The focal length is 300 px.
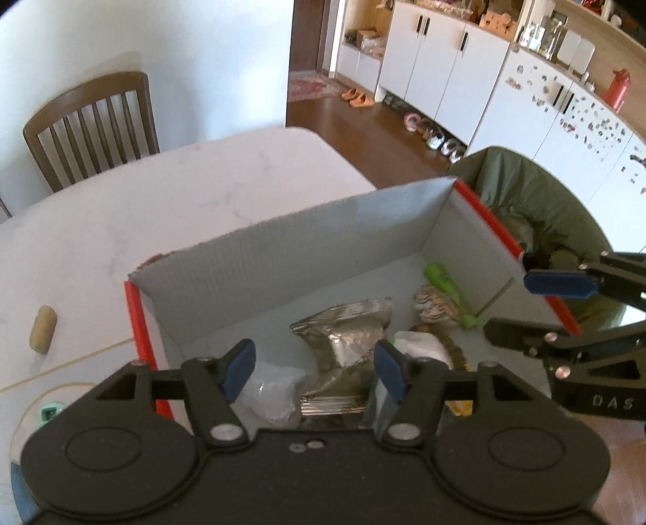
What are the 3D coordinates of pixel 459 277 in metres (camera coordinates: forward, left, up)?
(0.285, -0.146, -0.003)

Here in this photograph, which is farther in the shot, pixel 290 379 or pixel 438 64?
pixel 438 64

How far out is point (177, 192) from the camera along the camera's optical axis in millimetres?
351

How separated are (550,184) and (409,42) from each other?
191.0cm

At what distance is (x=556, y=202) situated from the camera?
0.44 meters

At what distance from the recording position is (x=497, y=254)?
0.23m

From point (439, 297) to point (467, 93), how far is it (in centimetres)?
186.3

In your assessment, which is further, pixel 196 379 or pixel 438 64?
pixel 438 64

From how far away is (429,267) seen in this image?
0.999 ft

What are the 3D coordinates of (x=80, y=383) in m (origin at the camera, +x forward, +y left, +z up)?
(0.205, 0.226, -0.103)

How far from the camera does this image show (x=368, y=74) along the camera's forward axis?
2138 millimetres

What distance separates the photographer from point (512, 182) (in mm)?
506

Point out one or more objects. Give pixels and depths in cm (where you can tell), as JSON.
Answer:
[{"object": "bead bag", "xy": [271, 392], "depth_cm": 23.1}, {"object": "box", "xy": [283, 258], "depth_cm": 22.4}, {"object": "table", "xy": [141, 214], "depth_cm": 32.4}, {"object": "small beige roll", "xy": [43, 329]}, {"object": "foil pouch", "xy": [347, 331], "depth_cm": 22.3}]

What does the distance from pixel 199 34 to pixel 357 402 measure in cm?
112.2

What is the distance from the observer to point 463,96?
1502 millimetres

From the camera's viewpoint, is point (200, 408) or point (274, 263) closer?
point (200, 408)

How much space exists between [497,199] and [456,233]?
385 millimetres

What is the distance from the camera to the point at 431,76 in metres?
1.64
